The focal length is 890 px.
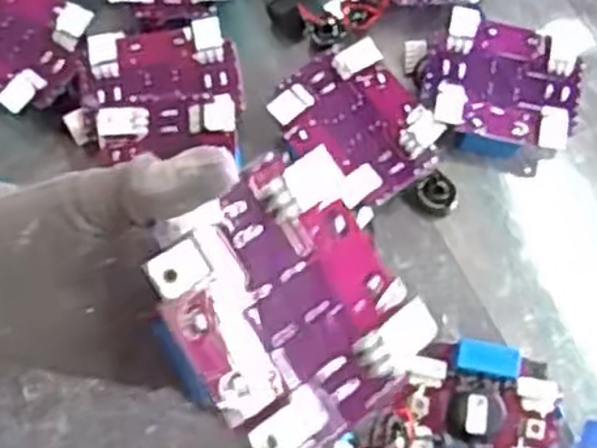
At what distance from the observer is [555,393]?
1.741ft

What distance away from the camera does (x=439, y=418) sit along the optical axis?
1.742 feet

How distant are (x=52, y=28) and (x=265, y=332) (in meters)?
0.349

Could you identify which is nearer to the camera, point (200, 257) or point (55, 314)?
point (200, 257)

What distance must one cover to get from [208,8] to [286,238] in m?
0.307

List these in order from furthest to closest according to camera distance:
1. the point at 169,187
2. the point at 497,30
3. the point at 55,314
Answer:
the point at 497,30 > the point at 55,314 > the point at 169,187

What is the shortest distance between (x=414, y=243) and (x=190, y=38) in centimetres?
19.9

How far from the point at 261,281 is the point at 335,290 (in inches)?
1.16

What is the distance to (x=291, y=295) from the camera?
0.331 m

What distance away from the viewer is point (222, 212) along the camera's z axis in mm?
324

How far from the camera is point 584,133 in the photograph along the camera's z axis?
0.580 meters

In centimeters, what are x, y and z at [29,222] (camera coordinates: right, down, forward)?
(-9.7, -0.1, 32.7)

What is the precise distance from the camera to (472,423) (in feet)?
1.669

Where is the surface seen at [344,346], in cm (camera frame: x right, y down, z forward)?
(1.7, 4.5, 33.5)

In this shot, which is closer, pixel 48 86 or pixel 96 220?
pixel 96 220

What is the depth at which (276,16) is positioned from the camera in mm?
602

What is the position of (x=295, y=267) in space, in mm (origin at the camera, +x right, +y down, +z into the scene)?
(-1, 16, 332)

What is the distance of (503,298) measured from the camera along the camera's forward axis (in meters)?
0.558

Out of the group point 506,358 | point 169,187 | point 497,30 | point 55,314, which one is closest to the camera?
point 169,187

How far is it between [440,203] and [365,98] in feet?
0.270

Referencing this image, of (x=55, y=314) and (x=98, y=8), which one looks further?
(x=98, y=8)

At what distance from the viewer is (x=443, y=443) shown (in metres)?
0.509

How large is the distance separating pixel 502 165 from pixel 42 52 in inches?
12.26
